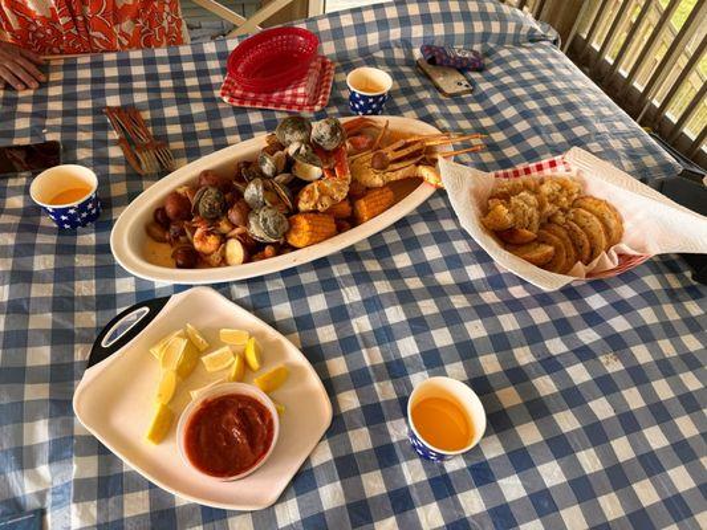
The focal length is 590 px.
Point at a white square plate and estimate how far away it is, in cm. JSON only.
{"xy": [137, 383], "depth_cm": 64.3}
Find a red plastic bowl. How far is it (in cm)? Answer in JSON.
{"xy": [272, 58], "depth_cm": 101.8}
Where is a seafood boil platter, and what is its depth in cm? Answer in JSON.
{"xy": [280, 199], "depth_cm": 73.9}
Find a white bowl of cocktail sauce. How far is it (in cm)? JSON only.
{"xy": [228, 431], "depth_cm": 59.6}
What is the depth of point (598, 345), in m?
0.714
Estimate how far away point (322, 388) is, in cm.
64.9
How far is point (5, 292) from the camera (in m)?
0.682
